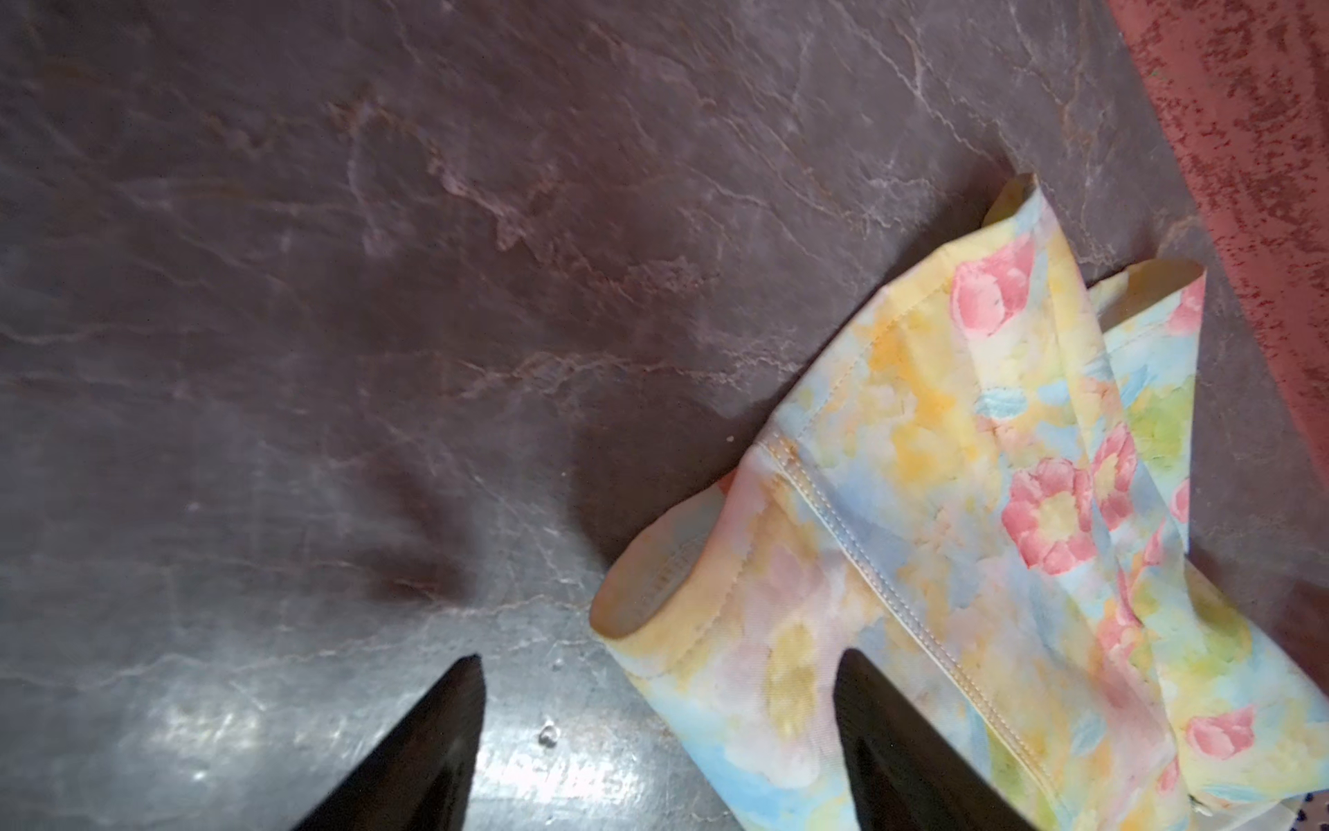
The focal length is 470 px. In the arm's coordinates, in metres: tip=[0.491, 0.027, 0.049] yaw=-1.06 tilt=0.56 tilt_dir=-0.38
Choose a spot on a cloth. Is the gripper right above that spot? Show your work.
Cloth: pixel (948, 514)
Going straight down, the gripper lands at: (653, 666)
Gap right in the image ≈ 0.131 m
Gap up in the image ≈ 0.005 m
Image right, in the arm's axes = (cos(yaw), sin(yaw)) = (cos(-1.06), sin(-1.06)) = (0.489, -0.872)
Image up, in the arm's axes = (-sin(yaw), cos(yaw)) = (0.872, 0.489)
Move = gap right * image right + gap up * image up = 0.131 * (0.489, -0.872) + 0.005 * (0.872, 0.489) = (0.068, -0.112) m
Target = tip + move = (0.491, 0.027) + (0.068, -0.112) = (0.559, -0.085) m
Length of the move = sqrt(0.068^2 + (-0.112)^2) = 0.131 m
Lined up (within 0.02 m)? 0.131 >= 0.02, so no
